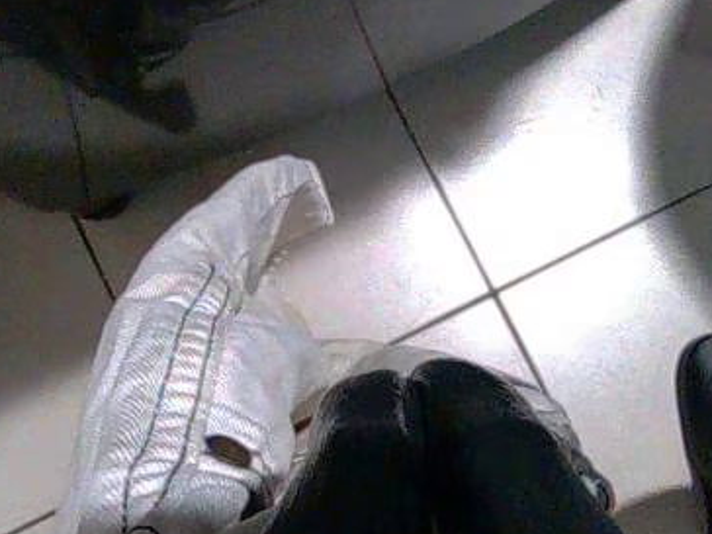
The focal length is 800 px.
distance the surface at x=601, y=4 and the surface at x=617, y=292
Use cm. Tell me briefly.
Just about 24.0cm.

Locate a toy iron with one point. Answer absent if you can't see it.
absent

